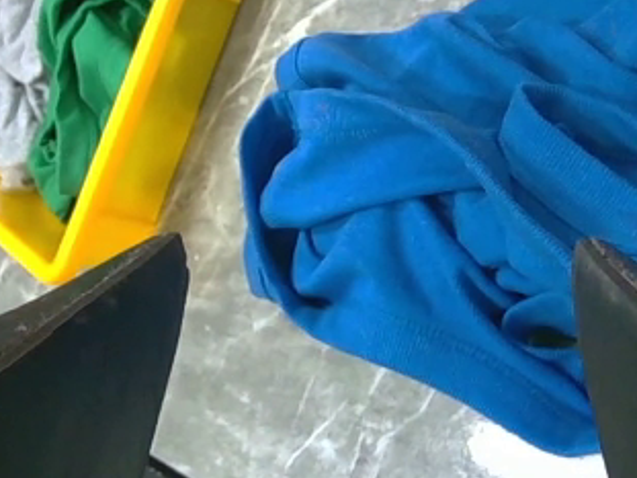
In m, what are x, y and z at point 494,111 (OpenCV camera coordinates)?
(0.077, -0.055, 0.342)

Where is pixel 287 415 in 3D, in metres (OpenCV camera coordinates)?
(-0.015, 0.090, 0.432)

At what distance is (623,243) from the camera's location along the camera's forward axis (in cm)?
25.6

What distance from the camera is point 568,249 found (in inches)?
10.28

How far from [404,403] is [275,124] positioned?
0.489 ft

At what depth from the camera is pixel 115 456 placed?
0.404 feet

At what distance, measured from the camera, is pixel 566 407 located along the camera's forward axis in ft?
1.01

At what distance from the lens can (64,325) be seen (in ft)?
0.34

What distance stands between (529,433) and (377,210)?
0.11m

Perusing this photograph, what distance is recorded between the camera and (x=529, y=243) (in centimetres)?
27.4

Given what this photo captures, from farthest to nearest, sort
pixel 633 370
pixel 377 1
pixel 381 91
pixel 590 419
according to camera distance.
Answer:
pixel 377 1 > pixel 381 91 > pixel 590 419 > pixel 633 370

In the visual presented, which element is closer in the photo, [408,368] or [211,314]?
[408,368]

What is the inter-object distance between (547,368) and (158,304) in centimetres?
21.1

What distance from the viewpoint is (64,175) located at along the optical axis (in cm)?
50.8

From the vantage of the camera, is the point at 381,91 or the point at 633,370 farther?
the point at 381,91

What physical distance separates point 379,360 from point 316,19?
220mm

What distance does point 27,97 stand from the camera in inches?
23.99

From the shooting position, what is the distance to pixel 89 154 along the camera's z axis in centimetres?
51.2

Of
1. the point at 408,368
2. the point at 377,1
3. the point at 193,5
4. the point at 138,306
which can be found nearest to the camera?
the point at 138,306

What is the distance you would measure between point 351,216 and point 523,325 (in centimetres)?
8.8

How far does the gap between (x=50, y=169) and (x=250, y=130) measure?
0.21 meters

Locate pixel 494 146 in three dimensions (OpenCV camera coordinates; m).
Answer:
(0.067, -0.035, 0.298)
